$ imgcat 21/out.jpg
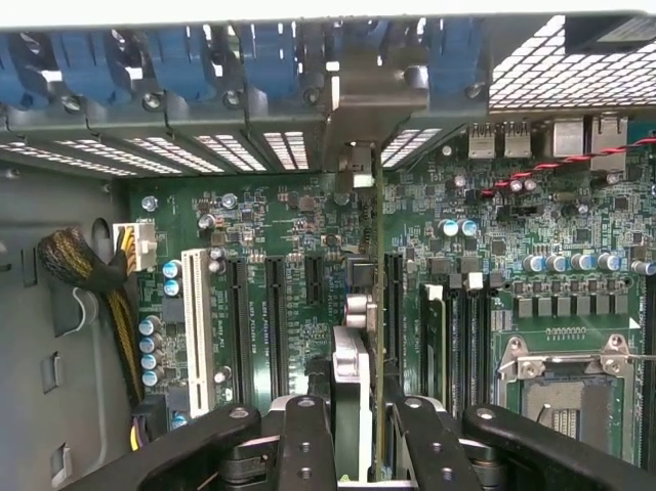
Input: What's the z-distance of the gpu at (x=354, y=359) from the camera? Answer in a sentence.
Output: The gpu at (x=354, y=359) sits 12.9 cm from the camera.
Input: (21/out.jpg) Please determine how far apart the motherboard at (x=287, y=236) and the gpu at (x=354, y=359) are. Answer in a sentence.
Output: The distance from the motherboard at (x=287, y=236) to the gpu at (x=354, y=359) is 9.9 cm.
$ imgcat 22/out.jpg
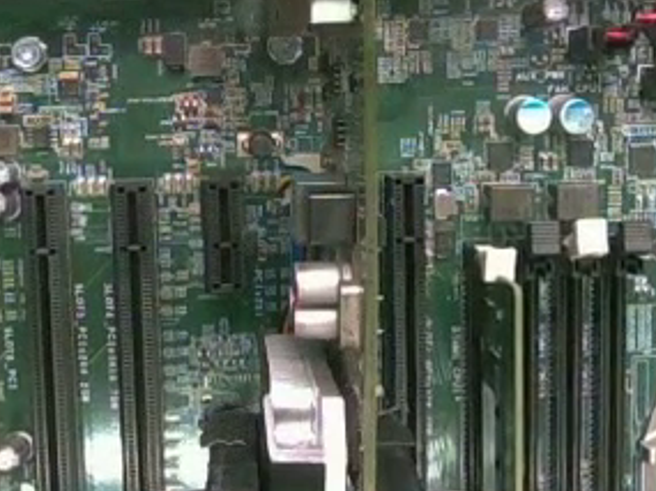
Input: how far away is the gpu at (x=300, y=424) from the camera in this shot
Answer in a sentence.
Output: Relative to the camera, the gpu at (x=300, y=424) sits at a depth of 13.0 cm.
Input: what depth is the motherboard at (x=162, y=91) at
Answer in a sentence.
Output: The range from the camera to the motherboard at (x=162, y=91) is 20.4 cm.
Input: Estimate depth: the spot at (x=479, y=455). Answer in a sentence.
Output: In camera coordinates, the spot at (x=479, y=455) has a depth of 21.8 cm.
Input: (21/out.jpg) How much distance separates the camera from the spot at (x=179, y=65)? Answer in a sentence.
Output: The photo places the spot at (x=179, y=65) at a depth of 8.8 cm.
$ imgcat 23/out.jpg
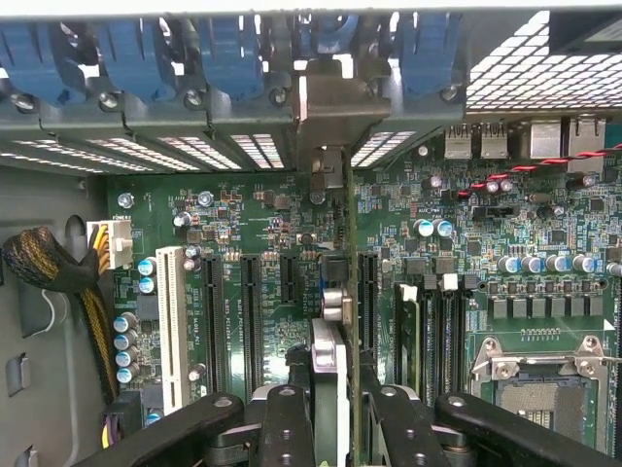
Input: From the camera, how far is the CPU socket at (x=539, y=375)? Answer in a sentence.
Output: The camera is separated from the CPU socket at (x=539, y=375) by 20.8 cm.
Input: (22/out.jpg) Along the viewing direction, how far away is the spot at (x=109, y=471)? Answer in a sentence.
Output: From where the picture was taken, the spot at (x=109, y=471) is about 21.7 cm away.
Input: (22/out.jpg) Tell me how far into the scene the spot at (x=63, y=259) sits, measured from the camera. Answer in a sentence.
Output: The range from the camera to the spot at (x=63, y=259) is 20.5 cm.
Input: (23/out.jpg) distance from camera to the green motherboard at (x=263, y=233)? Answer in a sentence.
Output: Measured from the camera, the green motherboard at (x=263, y=233) is 20.2 cm away.
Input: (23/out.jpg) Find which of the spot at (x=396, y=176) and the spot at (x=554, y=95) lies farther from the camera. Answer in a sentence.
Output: Given the spot at (x=396, y=176) and the spot at (x=554, y=95), the farther one from the lens is the spot at (x=396, y=176).
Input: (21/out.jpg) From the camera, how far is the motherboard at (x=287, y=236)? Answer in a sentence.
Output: The scene depth at the motherboard at (x=287, y=236) is 21.3 cm.
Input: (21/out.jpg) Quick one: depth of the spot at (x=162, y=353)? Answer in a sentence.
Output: The spot at (x=162, y=353) appears at a camera distance of 21.5 cm.
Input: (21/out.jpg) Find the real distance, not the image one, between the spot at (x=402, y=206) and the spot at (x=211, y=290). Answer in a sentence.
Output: As the crow flies, the spot at (x=402, y=206) to the spot at (x=211, y=290) is 11.0 cm.
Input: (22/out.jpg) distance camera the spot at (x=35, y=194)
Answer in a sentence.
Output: The spot at (x=35, y=194) is at a depth of 19.5 cm.
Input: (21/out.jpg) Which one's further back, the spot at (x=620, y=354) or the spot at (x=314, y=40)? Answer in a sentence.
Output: Comparing the spot at (x=620, y=354) with the spot at (x=314, y=40), the object at greater depth is the spot at (x=620, y=354).
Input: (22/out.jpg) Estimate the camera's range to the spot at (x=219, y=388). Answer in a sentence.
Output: The distance between the camera and the spot at (x=219, y=388) comes out to 21.7 cm.
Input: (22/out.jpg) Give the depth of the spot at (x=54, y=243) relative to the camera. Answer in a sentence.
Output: The photo places the spot at (x=54, y=243) at a depth of 20.1 cm.
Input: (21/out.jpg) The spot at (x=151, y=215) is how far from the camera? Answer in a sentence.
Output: The depth of the spot at (x=151, y=215) is 21.1 cm.
